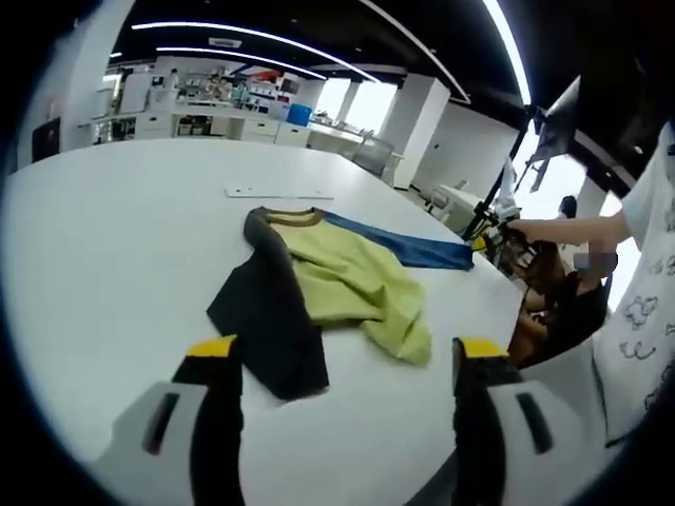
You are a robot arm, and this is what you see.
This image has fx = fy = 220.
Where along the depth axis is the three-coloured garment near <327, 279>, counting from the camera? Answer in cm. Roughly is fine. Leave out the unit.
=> 32
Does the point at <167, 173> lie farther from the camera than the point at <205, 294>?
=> yep
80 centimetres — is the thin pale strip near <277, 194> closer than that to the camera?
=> yep
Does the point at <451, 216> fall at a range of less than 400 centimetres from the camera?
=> yep
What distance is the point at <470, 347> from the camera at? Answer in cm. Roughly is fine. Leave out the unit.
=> 9
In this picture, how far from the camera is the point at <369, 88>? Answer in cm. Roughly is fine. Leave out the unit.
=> 514
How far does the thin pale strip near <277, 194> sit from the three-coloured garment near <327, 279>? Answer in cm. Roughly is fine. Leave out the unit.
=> 30
